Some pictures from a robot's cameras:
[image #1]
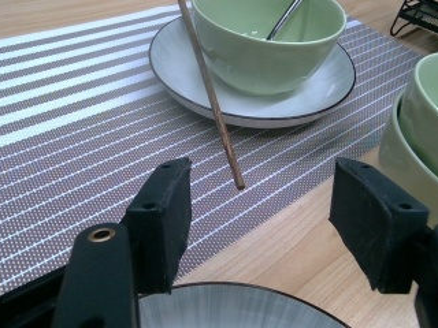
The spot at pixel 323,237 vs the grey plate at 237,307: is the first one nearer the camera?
no
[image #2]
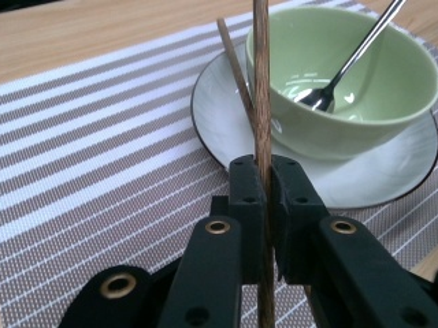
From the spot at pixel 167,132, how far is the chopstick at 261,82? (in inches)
6.8
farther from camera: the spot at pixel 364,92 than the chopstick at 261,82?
yes
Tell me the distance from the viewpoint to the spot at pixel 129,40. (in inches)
14.7
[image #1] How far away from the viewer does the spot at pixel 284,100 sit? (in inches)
11.0
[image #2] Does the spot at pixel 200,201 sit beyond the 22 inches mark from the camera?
no
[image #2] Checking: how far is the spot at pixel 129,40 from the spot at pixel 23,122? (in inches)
6.9
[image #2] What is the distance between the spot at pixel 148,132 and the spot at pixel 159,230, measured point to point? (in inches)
3.9
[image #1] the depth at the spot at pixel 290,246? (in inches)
7.7
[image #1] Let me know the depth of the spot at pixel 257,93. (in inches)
10.7
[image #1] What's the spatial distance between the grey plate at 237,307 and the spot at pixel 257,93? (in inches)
7.4
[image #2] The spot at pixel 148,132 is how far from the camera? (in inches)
11.0
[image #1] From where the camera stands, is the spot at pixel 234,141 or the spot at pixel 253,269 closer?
spot at pixel 253,269
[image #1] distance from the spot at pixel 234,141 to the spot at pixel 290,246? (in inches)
4.0
